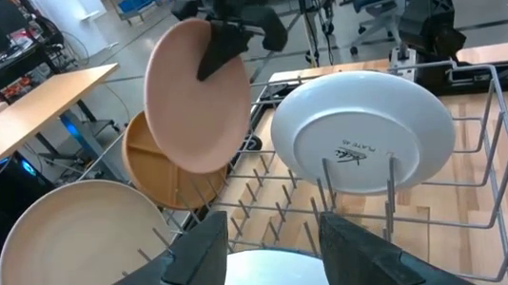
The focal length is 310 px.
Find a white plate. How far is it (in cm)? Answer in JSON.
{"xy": [359, 116], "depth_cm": 30.9}
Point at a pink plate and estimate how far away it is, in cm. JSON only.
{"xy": [198, 110], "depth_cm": 43.5}
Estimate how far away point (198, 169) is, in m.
0.428
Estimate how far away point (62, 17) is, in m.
4.483
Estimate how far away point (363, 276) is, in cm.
7.4
